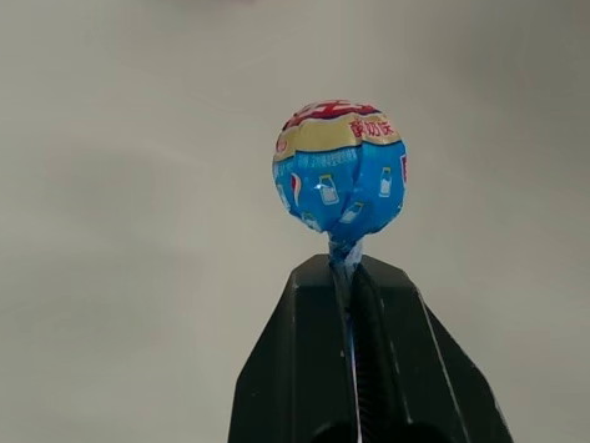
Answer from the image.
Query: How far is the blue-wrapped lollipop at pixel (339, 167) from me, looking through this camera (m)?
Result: 0.088 m
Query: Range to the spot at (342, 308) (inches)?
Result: 2.9 in
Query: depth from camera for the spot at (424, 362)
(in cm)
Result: 6.5 cm
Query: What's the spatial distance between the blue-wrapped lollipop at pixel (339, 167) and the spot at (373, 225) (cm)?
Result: 1.2 cm
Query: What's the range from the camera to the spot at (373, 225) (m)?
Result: 0.089 m
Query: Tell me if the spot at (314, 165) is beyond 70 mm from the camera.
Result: Yes
